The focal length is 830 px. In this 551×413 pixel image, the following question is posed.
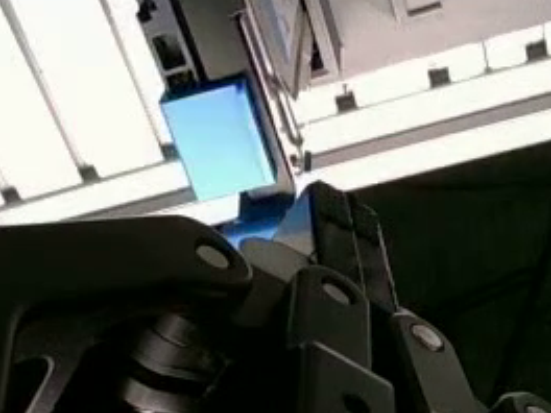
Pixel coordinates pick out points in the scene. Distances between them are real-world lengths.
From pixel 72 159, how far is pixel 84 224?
0.277 meters

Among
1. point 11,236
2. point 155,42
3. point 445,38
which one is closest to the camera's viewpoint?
point 11,236

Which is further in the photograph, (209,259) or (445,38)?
(445,38)

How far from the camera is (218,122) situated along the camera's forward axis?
0.191 meters

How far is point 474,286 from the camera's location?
136.3cm

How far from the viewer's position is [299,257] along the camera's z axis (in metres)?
0.145

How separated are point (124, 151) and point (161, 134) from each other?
1.9 cm

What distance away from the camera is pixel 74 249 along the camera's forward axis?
10.1cm

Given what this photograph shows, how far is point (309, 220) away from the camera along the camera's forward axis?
0.153 m

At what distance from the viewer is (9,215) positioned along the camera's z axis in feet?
1.274

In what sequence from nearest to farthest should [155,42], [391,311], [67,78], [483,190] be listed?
1. [391,311]
2. [155,42]
3. [67,78]
4. [483,190]

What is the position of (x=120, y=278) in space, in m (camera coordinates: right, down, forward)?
(-0.019, 0.009, 0.101)

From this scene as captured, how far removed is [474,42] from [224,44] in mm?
176

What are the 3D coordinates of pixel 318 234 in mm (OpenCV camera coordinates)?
(8, 5, 147)

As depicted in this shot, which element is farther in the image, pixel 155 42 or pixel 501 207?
pixel 501 207

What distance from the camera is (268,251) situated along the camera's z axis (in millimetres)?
142

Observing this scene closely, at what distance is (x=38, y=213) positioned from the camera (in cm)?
38.8

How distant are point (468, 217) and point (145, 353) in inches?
48.90

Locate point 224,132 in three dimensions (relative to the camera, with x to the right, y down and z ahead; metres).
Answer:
(-0.012, -0.017, 0.193)

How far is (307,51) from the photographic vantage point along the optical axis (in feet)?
0.910

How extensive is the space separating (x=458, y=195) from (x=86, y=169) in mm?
984

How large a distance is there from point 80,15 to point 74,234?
0.852 feet

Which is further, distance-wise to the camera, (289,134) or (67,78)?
(67,78)
